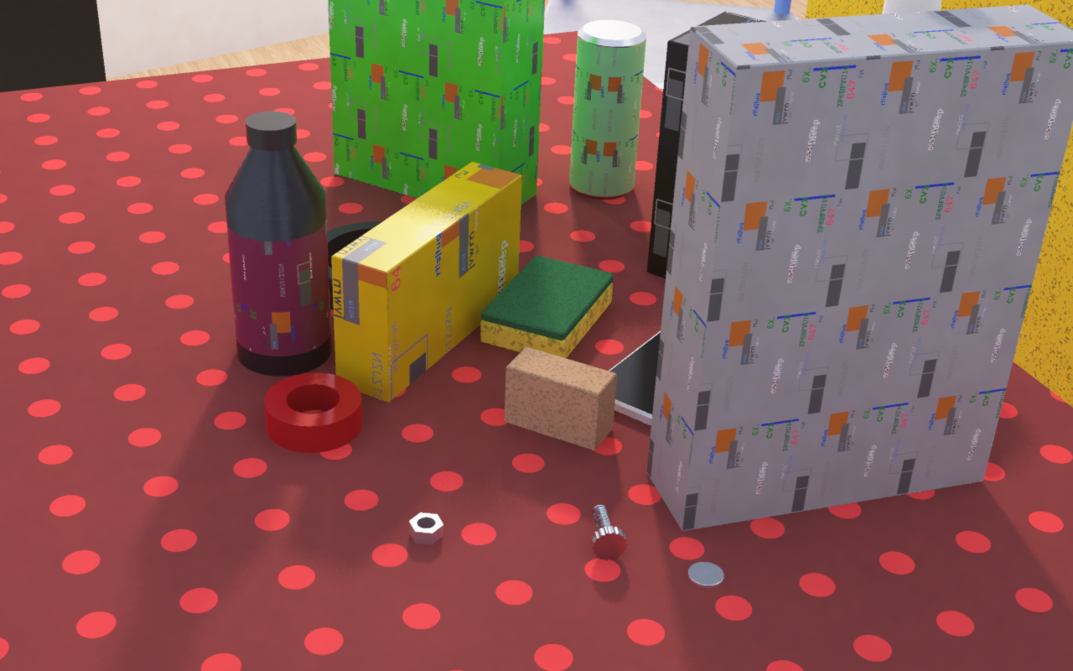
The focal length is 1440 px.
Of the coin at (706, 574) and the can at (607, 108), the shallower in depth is the coin.
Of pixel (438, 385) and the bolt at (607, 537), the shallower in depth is the bolt at (607, 537).
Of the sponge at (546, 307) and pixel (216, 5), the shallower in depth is the sponge at (546, 307).
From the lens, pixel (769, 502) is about 31.7 inches away.
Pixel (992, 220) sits 29.5 inches from the camera.
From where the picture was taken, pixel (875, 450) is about 31.9 inches away.
